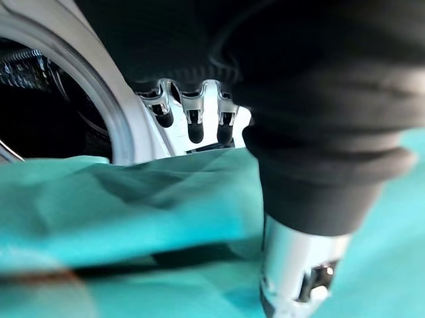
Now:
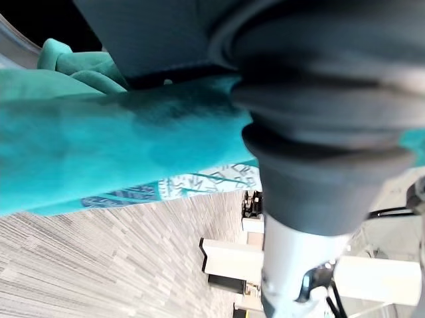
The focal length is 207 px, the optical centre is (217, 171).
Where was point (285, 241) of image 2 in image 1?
on the gripper
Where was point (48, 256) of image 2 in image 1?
out of view
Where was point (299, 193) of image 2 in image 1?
on the gripper
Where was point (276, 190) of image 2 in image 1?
on the gripper
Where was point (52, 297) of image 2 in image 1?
out of view
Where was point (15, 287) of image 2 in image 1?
out of view
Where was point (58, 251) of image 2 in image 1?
out of view
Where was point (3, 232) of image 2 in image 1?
out of view
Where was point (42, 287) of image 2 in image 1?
out of view
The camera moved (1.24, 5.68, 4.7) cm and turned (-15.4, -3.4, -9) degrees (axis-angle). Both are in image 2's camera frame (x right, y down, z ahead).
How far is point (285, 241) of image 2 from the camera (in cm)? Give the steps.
In image 1: it moves with the camera, so can't triangulate
Estimated depth ≈ 9.8 cm
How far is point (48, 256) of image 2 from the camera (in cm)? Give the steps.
In image 1: out of view, so can't triangulate
Estimated depth ≈ 76.1 cm
